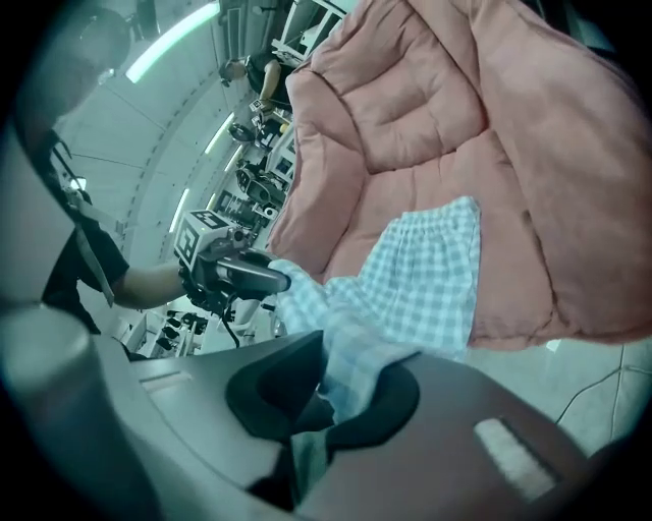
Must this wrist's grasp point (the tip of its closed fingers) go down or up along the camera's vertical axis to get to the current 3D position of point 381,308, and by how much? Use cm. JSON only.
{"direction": "down", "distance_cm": 3.7}

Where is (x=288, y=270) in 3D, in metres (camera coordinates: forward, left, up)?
(0.212, 0.059, -0.022)

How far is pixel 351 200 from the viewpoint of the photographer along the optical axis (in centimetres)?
40.9

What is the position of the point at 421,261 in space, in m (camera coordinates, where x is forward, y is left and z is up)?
(0.221, -0.143, -0.010)

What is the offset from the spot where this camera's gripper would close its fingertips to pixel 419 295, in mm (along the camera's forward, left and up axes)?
(92, -135, -6)

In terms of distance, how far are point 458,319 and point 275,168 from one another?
6.165ft

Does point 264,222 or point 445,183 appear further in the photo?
point 264,222

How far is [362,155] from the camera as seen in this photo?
441 millimetres

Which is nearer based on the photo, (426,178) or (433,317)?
(433,317)

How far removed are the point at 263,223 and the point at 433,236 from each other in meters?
5.387

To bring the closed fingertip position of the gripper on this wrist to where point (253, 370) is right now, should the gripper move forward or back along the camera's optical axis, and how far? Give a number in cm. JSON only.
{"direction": "back", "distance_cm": 5.4}

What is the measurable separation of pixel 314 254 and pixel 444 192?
0.330 m

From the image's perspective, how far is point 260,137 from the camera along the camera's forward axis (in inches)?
42.24

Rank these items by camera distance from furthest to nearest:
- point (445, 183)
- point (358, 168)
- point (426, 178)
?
point (358, 168) → point (426, 178) → point (445, 183)

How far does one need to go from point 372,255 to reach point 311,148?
37.9 cm

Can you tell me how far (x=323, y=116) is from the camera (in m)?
0.393

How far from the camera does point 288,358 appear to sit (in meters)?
0.071

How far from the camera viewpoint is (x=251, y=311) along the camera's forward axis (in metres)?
1.026

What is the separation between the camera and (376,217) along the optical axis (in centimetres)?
37.3

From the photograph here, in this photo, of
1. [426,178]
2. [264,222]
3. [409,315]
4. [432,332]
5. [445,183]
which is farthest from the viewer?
[264,222]

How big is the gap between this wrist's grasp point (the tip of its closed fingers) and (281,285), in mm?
107

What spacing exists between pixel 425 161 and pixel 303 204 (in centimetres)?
35.0

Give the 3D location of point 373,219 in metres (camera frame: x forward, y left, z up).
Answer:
(0.375, -0.109, 0.090)

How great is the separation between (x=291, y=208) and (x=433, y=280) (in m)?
0.338

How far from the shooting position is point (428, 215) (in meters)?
0.275

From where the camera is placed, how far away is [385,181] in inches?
15.50

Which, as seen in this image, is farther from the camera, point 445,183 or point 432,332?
point 445,183
